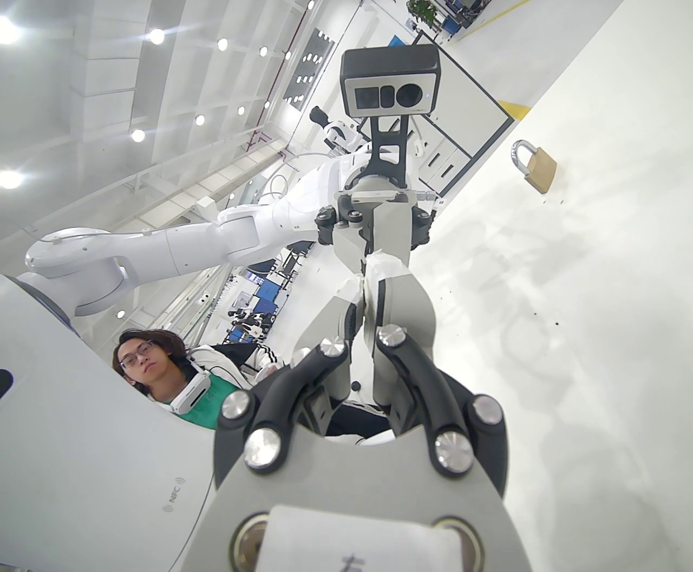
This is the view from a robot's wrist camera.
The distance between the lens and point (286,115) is 590 centimetres.
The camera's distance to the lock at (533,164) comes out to 30 centimetres.
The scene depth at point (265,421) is 6 centimetres.
